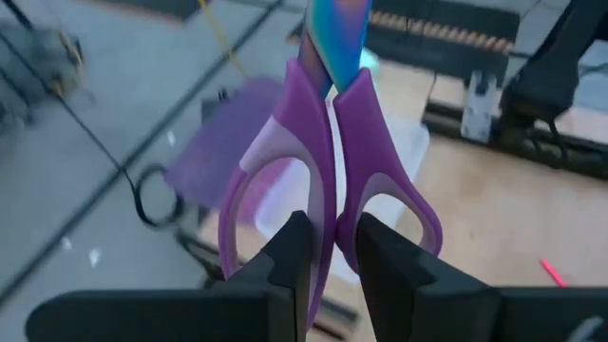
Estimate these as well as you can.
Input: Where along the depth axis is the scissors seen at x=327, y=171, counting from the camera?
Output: The depth is 8.8 cm.
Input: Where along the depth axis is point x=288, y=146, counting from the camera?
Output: The depth is 8.7 cm.
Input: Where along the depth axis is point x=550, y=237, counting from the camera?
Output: The depth is 48.1 cm.
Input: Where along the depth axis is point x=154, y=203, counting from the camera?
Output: The depth is 147.9 cm.
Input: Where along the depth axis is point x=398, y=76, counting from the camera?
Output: The depth is 48.7 cm.
